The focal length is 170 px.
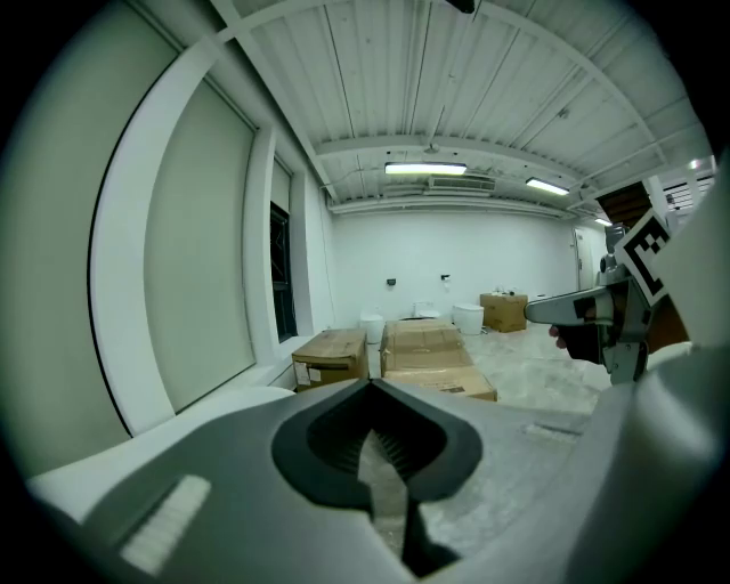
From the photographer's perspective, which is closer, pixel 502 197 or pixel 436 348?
pixel 436 348

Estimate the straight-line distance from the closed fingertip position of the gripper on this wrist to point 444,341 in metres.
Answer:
1.10

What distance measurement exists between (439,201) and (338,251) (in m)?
2.16

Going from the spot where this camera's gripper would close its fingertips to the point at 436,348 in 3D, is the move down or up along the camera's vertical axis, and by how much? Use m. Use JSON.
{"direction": "down", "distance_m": 0.289}

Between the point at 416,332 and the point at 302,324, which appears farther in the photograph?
the point at 302,324

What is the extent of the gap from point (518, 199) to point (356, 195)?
3.73 meters

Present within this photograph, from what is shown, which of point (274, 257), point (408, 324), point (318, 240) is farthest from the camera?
point (318, 240)

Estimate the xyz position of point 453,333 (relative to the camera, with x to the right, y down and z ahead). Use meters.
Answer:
(0.577, 0.259, 1.086)

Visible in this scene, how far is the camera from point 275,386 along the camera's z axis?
1.13 metres

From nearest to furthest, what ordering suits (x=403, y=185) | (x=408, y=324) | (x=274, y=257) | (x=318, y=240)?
(x=408, y=324)
(x=274, y=257)
(x=318, y=240)
(x=403, y=185)

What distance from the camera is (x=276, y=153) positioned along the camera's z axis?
57.73 inches

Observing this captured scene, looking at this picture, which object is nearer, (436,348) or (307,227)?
(436,348)

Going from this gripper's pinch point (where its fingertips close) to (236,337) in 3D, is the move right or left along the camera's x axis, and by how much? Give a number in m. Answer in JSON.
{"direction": "left", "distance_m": 0.923}

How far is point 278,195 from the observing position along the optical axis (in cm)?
166.7

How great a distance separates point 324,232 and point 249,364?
220.7 centimetres

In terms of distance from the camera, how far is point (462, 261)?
3187 mm

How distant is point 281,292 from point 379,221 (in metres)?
2.35

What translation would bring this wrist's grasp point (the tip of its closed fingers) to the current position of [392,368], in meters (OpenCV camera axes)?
(0.141, 0.391, 0.878)

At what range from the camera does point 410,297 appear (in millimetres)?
3292

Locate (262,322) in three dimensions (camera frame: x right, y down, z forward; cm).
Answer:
(-77.6, 19.8, 114.9)

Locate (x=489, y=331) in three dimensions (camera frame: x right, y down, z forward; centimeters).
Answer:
(217.8, 64.4, 268.6)

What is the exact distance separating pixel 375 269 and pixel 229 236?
8.448ft

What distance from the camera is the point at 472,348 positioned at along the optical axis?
6.945 ft

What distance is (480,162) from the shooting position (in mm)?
2059

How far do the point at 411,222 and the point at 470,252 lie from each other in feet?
4.45

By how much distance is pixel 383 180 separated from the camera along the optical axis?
2.75 meters

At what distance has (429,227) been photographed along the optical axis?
3.21 metres
